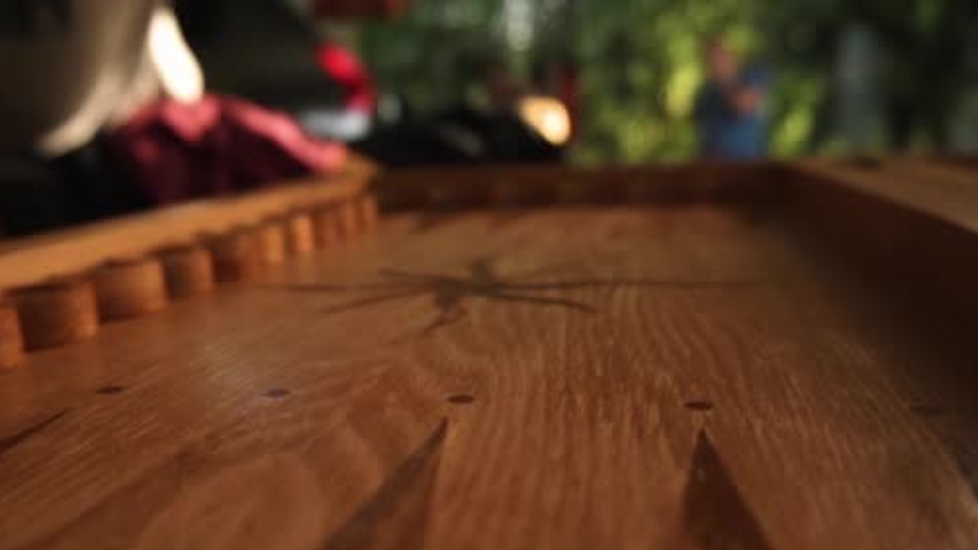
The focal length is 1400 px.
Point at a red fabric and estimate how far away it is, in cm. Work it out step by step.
Pixel: (218, 147)
Opposite edges: (112, 145), (345, 149)
Size in the image = √((345 - 112)² + (149 - 145)²) = 233 px
Physical size ≈ 24.0 cm
Distance = focal length · physical size / size in the image = 1400 · 24.0 / 233 = 144.2 cm
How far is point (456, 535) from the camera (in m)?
0.730
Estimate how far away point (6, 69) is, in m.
1.090
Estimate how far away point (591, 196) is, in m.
1.398
